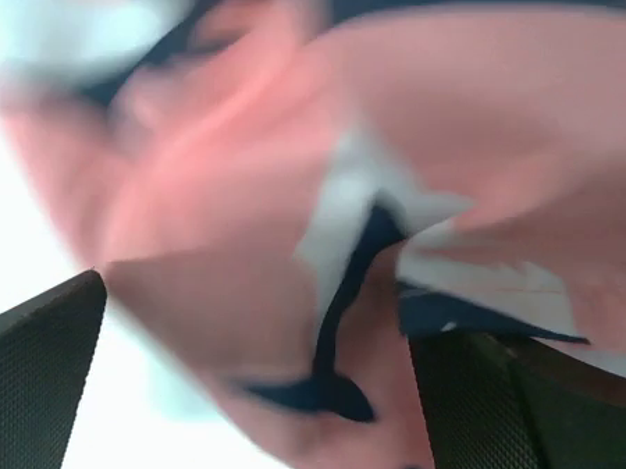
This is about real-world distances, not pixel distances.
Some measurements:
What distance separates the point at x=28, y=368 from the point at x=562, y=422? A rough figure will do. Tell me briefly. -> It's about 9 centimeters.
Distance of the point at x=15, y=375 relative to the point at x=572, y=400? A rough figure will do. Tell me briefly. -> Roughly 9 centimeters in a straight line.
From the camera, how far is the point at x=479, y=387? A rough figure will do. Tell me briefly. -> The depth is 10 centimeters.
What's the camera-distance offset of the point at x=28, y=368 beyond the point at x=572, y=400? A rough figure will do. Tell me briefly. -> 3 centimeters behind.
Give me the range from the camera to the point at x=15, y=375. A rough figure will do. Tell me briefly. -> 10 centimeters.
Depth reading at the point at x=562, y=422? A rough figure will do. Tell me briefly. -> 7 centimeters.
